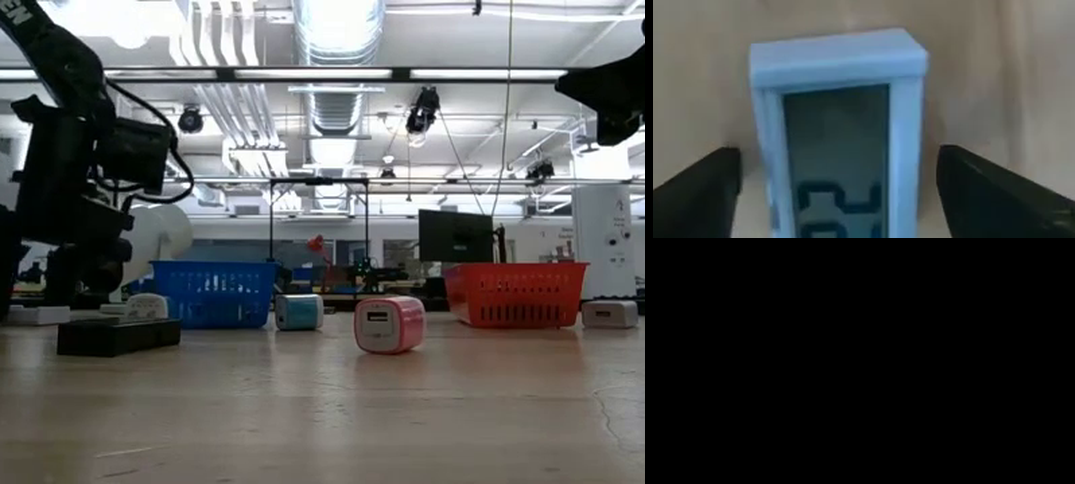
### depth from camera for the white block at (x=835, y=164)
10.1 cm.

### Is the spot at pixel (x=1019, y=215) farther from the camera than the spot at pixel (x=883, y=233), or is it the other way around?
The spot at pixel (x=883, y=233).

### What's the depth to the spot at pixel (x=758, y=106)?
8.7 cm.

